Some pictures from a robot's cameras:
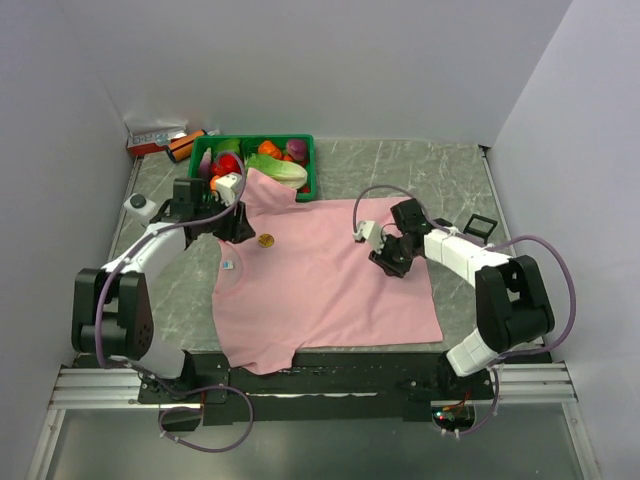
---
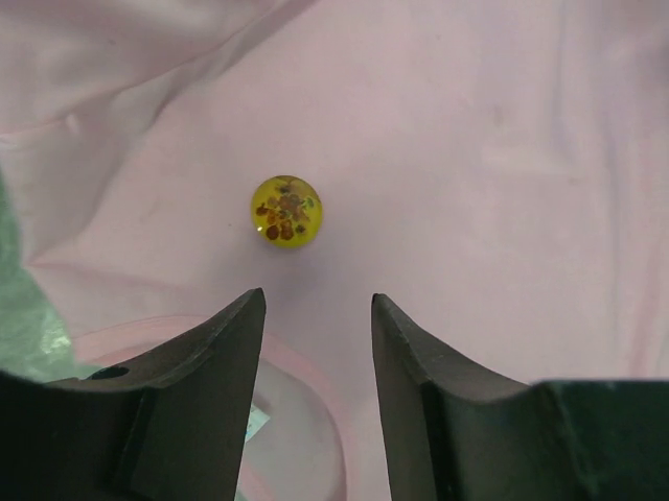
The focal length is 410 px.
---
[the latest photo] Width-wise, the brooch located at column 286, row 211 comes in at 0.041 m.
